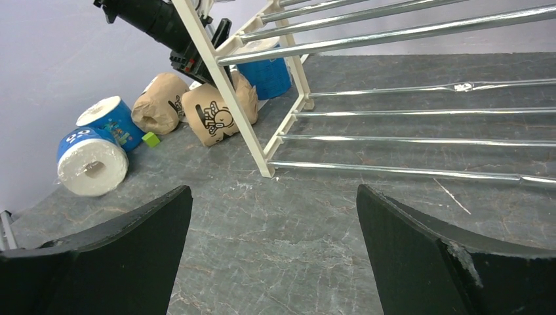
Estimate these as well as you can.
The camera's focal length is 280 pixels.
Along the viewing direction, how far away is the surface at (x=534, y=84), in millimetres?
~378 mm.
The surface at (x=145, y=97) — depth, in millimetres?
~606 mm.
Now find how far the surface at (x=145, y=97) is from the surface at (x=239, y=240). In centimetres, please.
~41.2 cm.
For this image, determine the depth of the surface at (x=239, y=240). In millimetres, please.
~364 mm.
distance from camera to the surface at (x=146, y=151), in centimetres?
~63.4 cm.
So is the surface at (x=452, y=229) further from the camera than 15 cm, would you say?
No.
